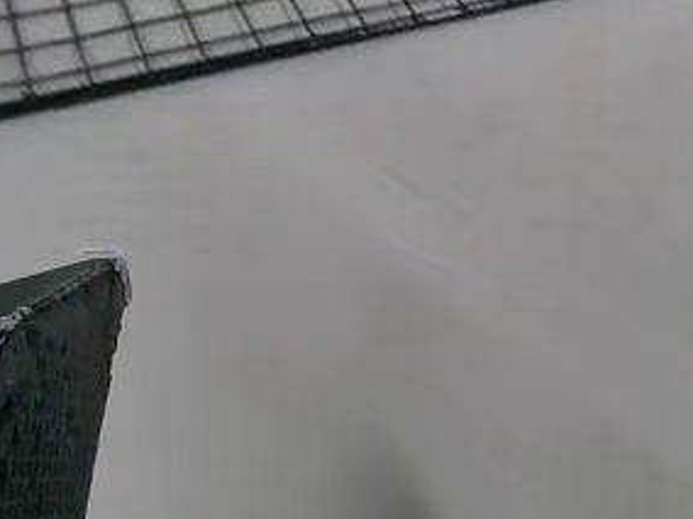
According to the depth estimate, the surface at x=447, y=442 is 173 mm from the camera.
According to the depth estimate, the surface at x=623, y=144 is 219 mm from the camera.
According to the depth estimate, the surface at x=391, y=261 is 197 mm from the camera.
